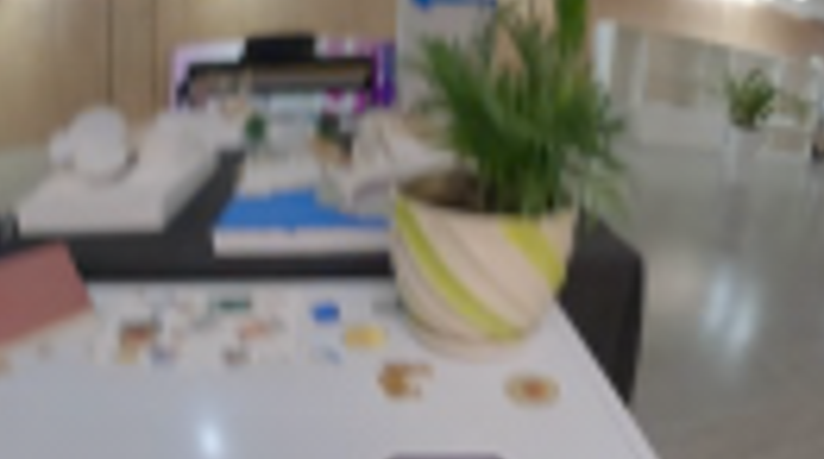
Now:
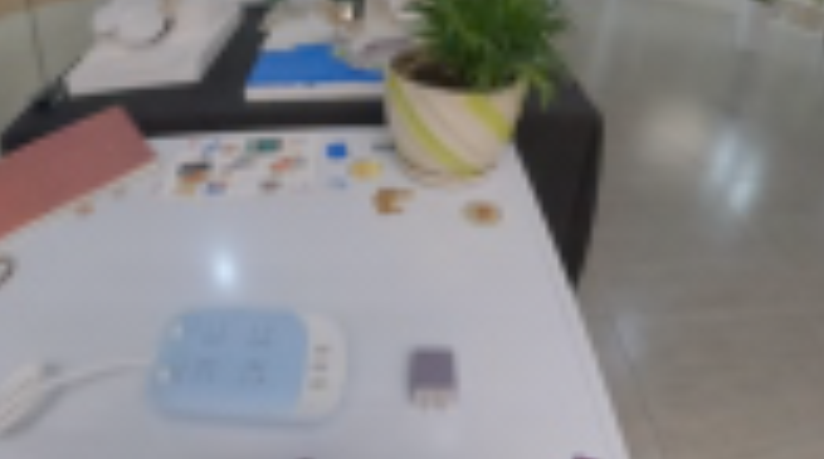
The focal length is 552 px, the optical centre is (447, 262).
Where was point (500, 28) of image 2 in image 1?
[548, 128]
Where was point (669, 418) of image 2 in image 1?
out of view
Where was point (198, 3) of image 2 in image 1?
[167, 138]
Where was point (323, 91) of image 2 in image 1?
[308, 240]
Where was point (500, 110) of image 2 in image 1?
[550, 242]
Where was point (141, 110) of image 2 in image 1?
[90, 252]
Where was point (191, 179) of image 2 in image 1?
[134, 342]
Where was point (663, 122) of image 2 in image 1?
[660, 272]
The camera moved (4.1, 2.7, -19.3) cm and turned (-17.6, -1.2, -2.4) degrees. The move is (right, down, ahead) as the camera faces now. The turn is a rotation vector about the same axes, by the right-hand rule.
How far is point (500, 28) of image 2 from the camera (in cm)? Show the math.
Same point in image 1: (548, 128)
Lens distortion: too large to triangulate
Depth by eye: about 58.2 cm
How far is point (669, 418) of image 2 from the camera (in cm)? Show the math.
Same point in image 1: out of view, so can't triangulate
Depth by eye: about 141.6 cm
